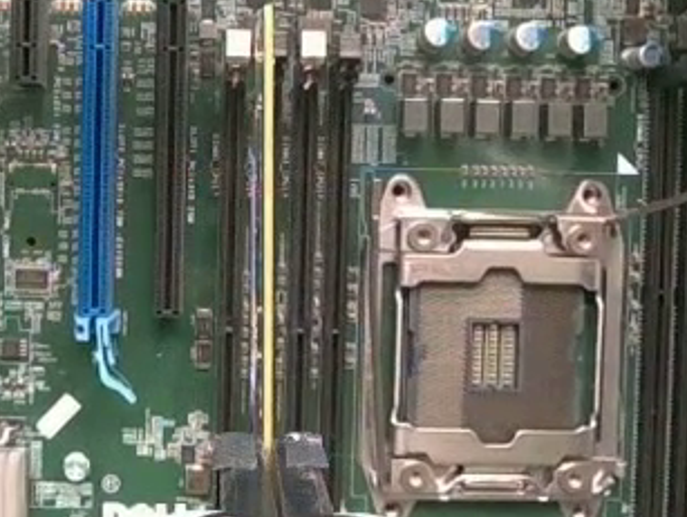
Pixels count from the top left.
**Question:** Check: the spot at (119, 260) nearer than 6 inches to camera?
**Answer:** No

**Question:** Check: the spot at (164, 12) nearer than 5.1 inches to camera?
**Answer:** No

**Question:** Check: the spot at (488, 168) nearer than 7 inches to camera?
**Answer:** No

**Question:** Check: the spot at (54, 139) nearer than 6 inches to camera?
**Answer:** No

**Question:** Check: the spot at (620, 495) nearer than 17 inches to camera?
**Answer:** Yes

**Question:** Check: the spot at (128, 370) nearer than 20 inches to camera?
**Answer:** Yes

